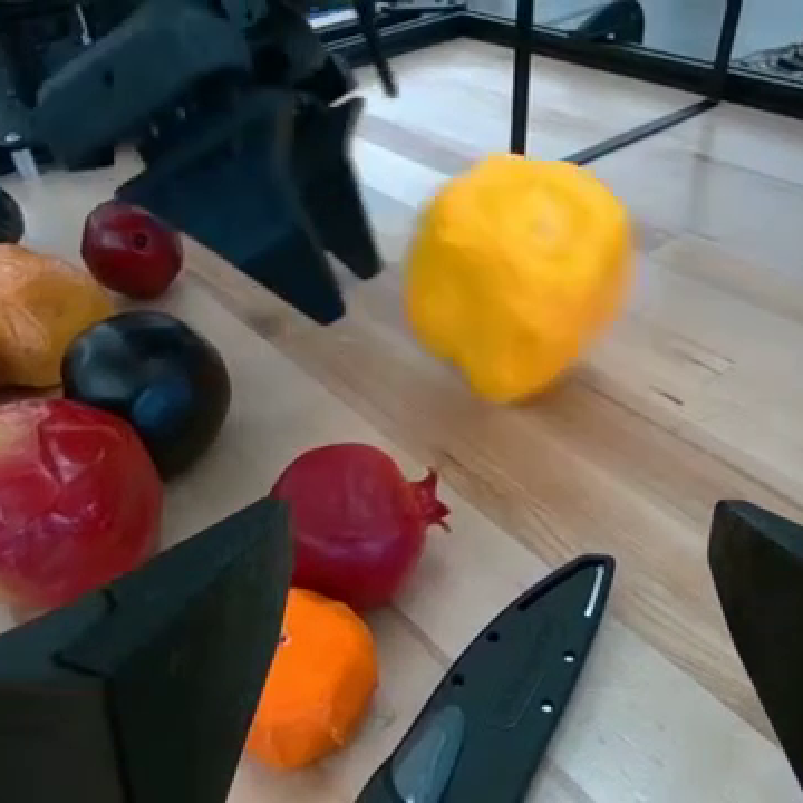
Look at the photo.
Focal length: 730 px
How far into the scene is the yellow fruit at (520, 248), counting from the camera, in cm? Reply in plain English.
From the lens, the yellow fruit at (520, 248) is about 23.0 centimeters away.

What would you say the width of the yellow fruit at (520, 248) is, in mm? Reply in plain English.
To fit around the yellow fruit at (520, 248), the fingers should spread 81 millimeters.

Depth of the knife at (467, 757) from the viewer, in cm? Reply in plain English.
Along the camera's viewing axis, the knife at (467, 757) is 16.7 centimeters out.

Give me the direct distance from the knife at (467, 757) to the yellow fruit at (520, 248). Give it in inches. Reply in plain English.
The yellow fruit at (520, 248) lies at a distance from the knife at (467, 757) of about 5.8 inches.

